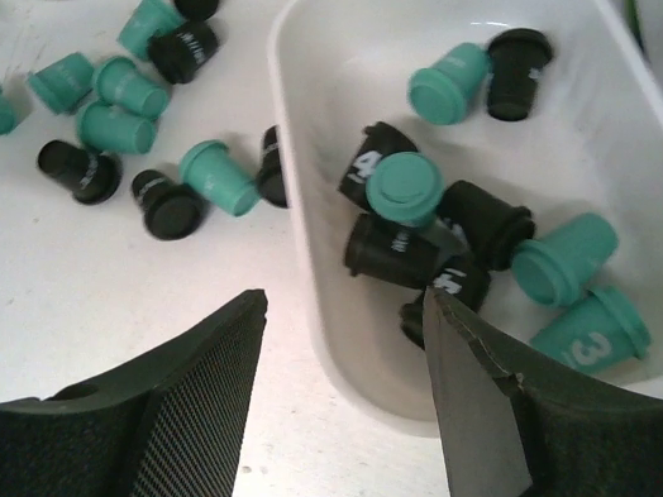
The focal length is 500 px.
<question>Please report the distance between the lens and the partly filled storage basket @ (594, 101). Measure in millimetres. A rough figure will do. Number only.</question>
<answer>247</answer>
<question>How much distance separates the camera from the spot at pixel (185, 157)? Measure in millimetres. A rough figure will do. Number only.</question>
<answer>292</answer>
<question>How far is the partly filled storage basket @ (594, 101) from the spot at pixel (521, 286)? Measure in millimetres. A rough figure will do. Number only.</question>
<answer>102</answer>
